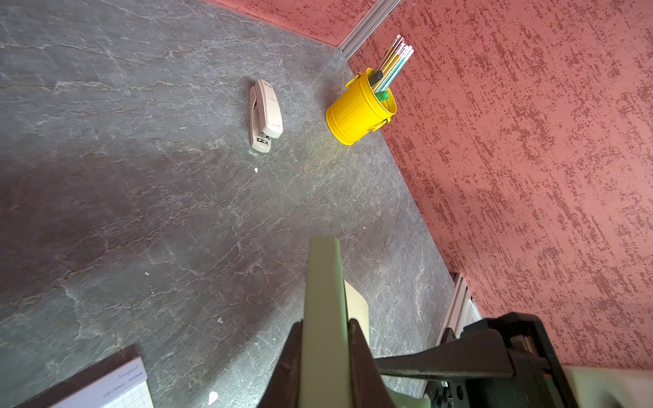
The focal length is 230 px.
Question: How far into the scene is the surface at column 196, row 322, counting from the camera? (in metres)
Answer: 0.221 m

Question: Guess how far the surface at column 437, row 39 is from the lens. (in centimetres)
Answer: 58.2 cm

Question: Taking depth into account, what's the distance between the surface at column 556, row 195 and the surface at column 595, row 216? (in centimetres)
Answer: 7.5 cm

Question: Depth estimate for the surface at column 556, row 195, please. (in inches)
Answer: 20.4 in

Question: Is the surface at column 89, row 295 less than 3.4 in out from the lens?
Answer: no

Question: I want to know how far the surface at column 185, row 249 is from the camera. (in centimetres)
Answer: 23.6 cm

